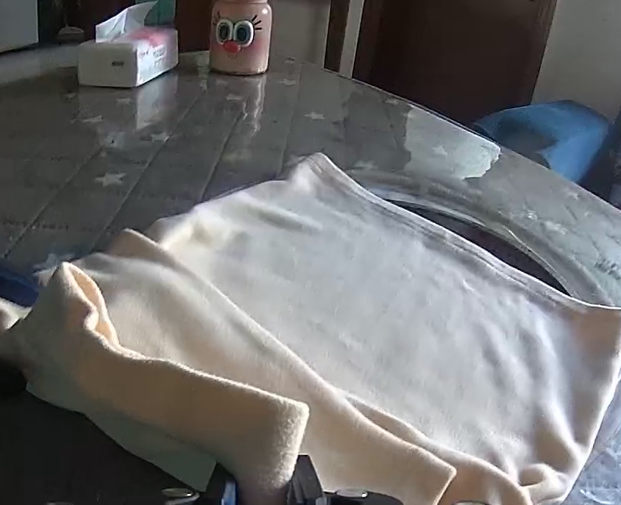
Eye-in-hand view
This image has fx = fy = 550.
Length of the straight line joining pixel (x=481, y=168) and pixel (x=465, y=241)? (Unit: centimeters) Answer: ~18.6 centimeters
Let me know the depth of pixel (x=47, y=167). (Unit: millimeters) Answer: Somewhere near 409 millimeters.
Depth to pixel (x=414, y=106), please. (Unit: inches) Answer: The camera is 27.5 inches from pixel (x=414, y=106).
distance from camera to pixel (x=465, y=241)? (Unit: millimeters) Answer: About 388 millimeters from the camera.
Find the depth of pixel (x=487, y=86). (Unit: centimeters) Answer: Approximately 217.5 centimeters.
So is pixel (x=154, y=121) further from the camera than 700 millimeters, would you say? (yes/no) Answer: No
